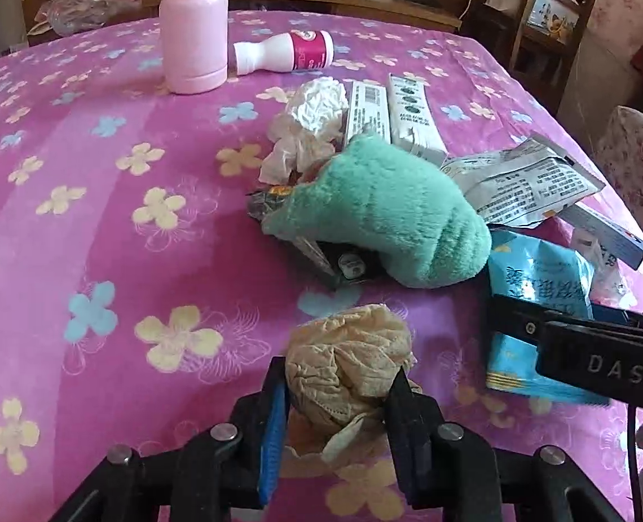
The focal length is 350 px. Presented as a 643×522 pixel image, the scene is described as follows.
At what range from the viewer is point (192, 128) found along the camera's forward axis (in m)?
0.27

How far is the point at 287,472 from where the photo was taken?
0.13m

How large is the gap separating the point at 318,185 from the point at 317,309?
7.6 cm

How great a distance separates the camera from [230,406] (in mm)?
143

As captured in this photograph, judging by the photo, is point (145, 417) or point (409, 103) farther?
point (409, 103)

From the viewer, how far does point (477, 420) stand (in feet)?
0.49

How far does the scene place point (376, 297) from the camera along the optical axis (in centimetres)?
18.8

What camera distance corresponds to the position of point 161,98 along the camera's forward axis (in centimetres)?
30.0

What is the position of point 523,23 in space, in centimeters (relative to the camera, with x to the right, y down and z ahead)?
(80.7, -98.4, 98.3)

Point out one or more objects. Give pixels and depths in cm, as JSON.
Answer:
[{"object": "crumpled beige tissue", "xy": [349, 360], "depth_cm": 10.2}, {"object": "green plush", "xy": [383, 219], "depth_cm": 13.8}, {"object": "pink flowered tablecloth", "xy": [51, 230], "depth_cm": 18.8}]

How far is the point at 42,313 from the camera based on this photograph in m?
0.15

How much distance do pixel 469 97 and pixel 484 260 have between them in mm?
333

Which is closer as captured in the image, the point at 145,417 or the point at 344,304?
the point at 145,417

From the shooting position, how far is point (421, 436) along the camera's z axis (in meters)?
0.07

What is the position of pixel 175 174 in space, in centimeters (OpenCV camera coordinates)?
(-10.6, -6.4, 23.1)

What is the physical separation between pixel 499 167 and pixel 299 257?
16.1cm

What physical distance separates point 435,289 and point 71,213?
0.25m

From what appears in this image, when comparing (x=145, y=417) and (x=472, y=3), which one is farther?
(x=472, y=3)
